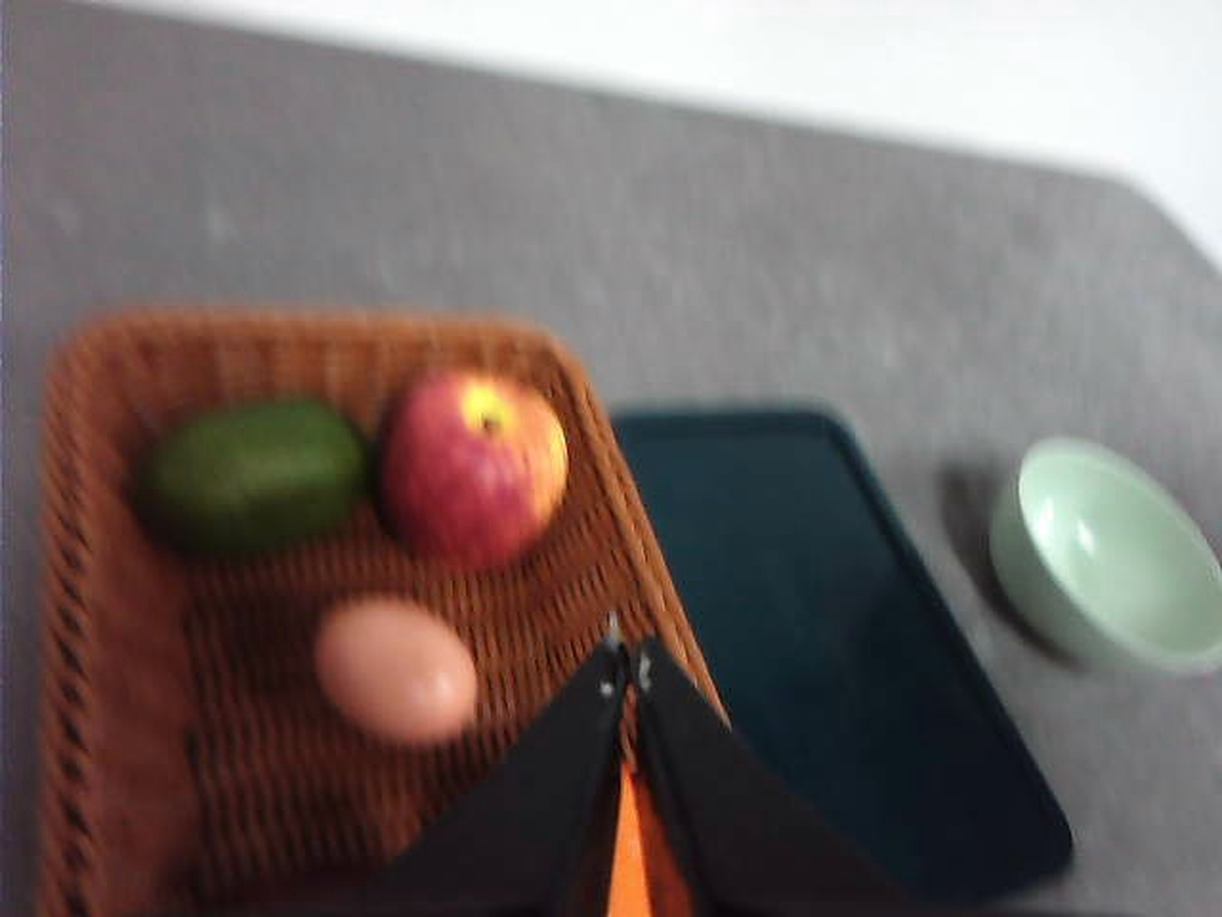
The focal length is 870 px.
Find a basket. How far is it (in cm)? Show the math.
Pixel: (205, 782)
Opposite edges: (44, 613), (682, 613)
Size in the image = 682 - 44 = 638 px
Real size ≈ 20.2 cm
Distance from the camera = focal length × real size / size in the image = 870 × 20.2 / 638 = 27.5 cm
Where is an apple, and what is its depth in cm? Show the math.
Pixel: (472, 453)
Opposite edges: (450, 559), (496, 377)
Size in the image = √((496 - 450)² + (559 - 377)²) = 188 px
Real size ≈ 7.4 cm
Distance from the camera = focal length × real size / size in the image = 870 × 7.4 / 188 = 34.2 cm
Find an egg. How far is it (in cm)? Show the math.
Pixel: (392, 667)
Opposite edges: (316, 670), (474, 670)
Size in the image = 474 - 316 = 158 px
Real size ≈ 5.2 cm
Distance from the camera = focal length × real size / size in the image = 870 × 5.2 / 158 = 28.6 cm
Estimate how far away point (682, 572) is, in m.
0.415
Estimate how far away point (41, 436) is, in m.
0.340
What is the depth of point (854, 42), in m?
0.729
